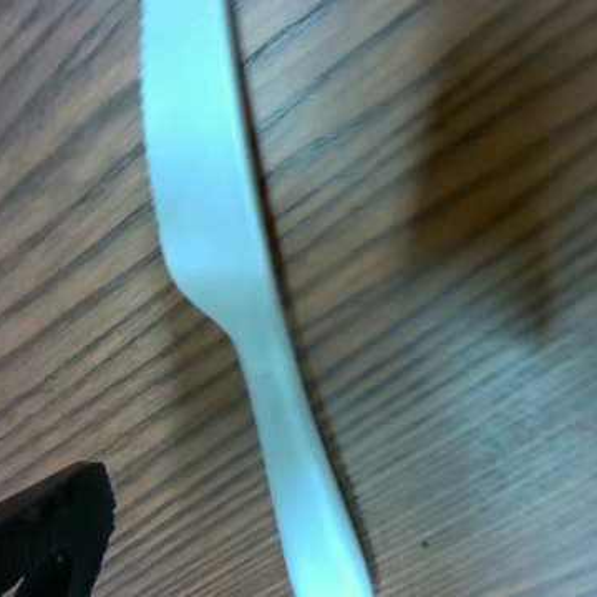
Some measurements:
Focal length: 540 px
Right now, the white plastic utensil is sixty-three millimetres from the gripper tips.
